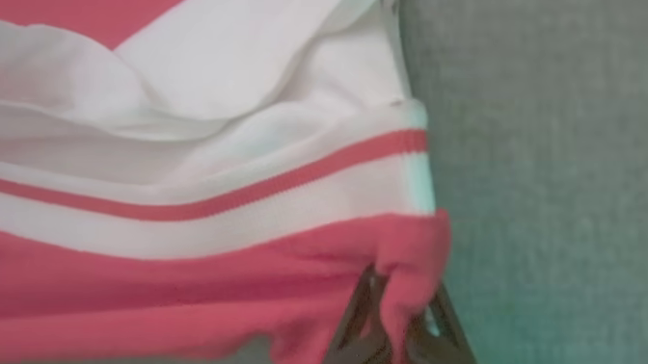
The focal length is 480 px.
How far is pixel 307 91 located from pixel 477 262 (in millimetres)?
64

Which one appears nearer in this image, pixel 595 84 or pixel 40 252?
pixel 595 84

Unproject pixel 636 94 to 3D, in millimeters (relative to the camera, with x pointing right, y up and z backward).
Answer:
(83, 24, -118)

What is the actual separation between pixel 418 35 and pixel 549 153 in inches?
1.92

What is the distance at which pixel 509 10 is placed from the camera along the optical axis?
0.430ft

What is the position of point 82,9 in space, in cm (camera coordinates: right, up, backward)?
(-7.2, 5.1, -16.0)

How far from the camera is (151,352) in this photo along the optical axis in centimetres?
13.4

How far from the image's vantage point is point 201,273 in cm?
13.3

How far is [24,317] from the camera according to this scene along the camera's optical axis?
0.14 metres

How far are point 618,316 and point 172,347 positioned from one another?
4.67 inches

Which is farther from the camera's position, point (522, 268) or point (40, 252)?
point (40, 252)

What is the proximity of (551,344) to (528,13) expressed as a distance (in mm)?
90

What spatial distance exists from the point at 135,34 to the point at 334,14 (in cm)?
6.2

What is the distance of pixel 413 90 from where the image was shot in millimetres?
132

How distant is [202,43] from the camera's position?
14.4 cm

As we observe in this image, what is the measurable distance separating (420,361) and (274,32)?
97 millimetres

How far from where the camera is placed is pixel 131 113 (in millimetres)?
138

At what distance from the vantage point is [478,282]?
0.12 m

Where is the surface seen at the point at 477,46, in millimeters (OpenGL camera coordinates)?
(42, 37, -131)

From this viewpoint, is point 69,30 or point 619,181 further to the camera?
point 69,30

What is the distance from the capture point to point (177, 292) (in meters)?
0.13
